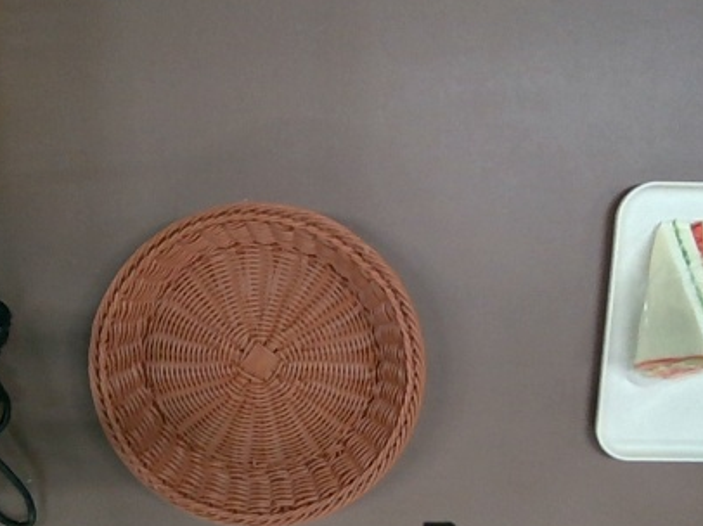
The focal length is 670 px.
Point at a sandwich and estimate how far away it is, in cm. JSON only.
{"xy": [695, 326], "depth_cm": 55.1}
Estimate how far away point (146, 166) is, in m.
0.605
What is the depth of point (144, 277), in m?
0.580
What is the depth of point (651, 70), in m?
0.589
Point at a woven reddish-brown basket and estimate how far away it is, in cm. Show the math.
Location: (257, 352)
Edges: (90, 365), (423, 365)
Apparent span = 423 - 90 = 333 px
Actual span ≈ 28.7 cm
Distance from the camera = focal length × actual span / apparent span = 670 × 28.7 / 333 = 57.7 cm
